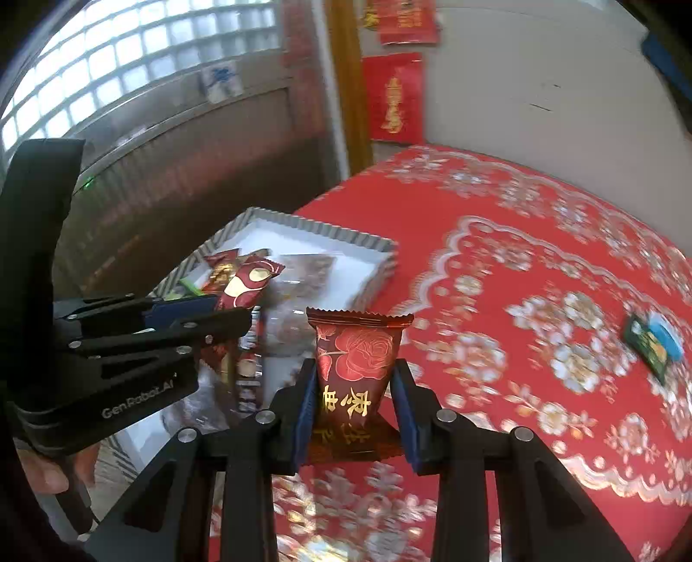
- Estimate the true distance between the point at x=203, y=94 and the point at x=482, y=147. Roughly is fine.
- 620 mm
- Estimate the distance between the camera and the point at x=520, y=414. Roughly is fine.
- 162 mm
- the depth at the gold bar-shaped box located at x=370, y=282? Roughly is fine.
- I can't find the gold bar-shaped box in this picture.
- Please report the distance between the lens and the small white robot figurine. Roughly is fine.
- I don't see any small white robot figurine in this image.
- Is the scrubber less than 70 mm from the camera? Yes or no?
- I can't tell, because I don't see any scrubber.
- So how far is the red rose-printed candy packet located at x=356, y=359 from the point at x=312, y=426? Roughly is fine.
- 33 mm
